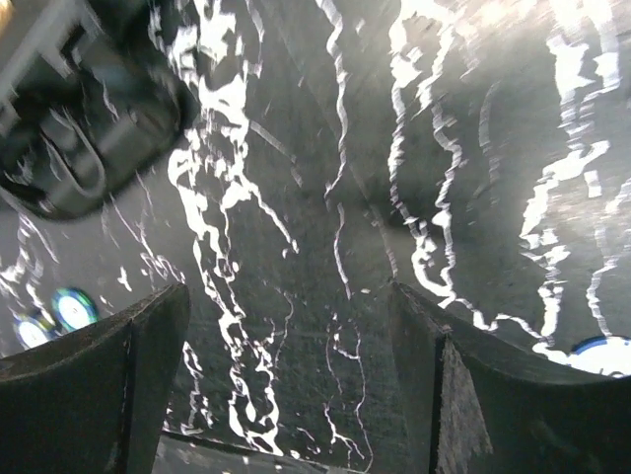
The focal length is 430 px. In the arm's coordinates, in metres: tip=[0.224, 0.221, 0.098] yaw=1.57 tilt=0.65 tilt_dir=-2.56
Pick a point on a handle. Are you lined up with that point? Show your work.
Handle: at (76, 159)
Spot straight below the gripper: (352, 224)
Error right in the image ≈ -0.155 m
Error up in the image ≈ 0.030 m
Image right, in the arm's axes = (cos(yaw), sin(yaw)) = (cos(1.57), sin(1.57)) = (0.001, 1.000)
Image up, in the arm's axes = (-sin(yaw), cos(yaw)) = (-1.000, 0.001)
Move = error right · image right + error up · image up = -0.155 · (0.001, 1.000) + 0.030 · (-1.000, 0.001) = (-0.030, -0.155) m
New position = tip + move = (0.224, 0.221) + (-0.030, -0.155) = (0.194, 0.066) m
Distance to move = √((-0.030)² + (-0.155)²) = 0.158 m
Lined up (within 0.02 m)? 0.158 ≥ 0.02, so no
